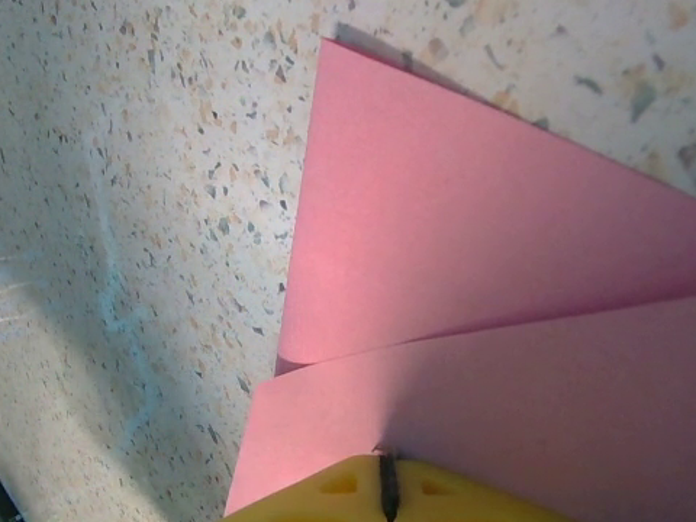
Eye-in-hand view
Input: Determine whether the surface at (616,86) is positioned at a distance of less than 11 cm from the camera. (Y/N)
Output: Y.
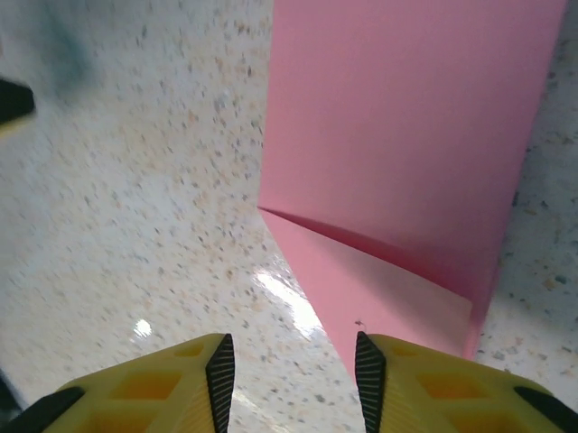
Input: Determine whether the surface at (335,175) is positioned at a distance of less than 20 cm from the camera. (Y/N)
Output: Y.
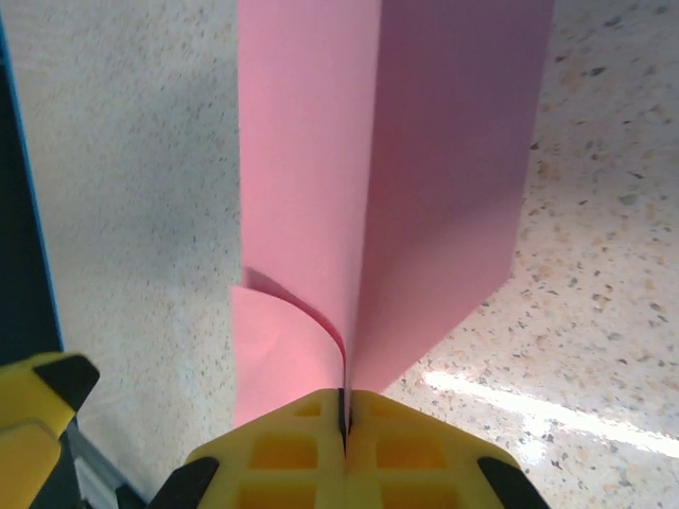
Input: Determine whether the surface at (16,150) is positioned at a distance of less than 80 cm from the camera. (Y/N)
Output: Y.
